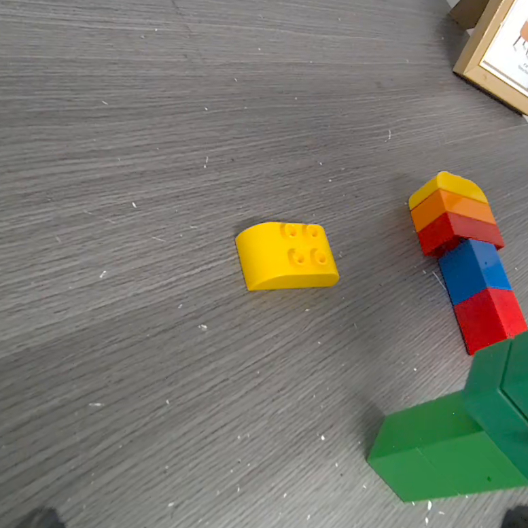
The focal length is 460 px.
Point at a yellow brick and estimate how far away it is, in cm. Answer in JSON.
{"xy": [287, 258], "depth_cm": 25.2}
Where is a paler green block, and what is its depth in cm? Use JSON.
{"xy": [432, 456], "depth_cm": 21.4}
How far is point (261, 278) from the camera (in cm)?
24.4
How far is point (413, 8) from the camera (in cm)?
60.3
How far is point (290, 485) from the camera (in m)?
0.217
